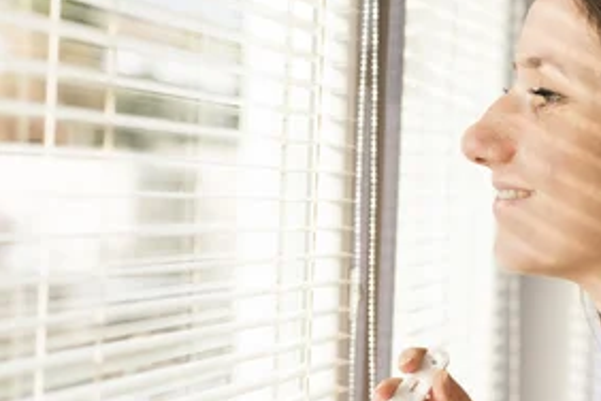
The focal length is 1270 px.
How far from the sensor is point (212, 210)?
5.05 ft

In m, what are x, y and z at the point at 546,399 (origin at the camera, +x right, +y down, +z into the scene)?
(0.38, 0.31, 1.96)

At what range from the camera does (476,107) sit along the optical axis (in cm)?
165

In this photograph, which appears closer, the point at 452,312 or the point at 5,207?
the point at 5,207

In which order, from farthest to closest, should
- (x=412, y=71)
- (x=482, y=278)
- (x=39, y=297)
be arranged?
(x=482, y=278) → (x=412, y=71) → (x=39, y=297)

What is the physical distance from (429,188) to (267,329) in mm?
325

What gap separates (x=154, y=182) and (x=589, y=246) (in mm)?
509

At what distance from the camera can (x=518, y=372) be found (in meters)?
1.87

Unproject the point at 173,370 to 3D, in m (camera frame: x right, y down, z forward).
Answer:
(-0.09, 0.12, 0.92)

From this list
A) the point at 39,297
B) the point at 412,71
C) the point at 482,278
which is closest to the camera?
the point at 39,297

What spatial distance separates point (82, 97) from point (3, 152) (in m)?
0.34

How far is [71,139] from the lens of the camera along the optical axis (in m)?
1.40

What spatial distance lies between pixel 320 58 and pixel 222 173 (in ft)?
1.07

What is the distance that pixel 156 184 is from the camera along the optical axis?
55.3 inches

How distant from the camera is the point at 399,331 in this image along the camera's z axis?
137 centimetres

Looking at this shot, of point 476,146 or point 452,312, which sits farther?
point 452,312

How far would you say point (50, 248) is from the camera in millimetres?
803

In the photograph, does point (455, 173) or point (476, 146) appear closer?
point (476, 146)

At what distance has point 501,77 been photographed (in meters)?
1.74

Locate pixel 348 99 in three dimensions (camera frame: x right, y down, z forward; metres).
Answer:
(0.05, -0.10, 1.24)

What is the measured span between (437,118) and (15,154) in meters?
0.87

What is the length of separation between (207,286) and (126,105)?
36 centimetres

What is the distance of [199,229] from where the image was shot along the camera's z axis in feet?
3.06
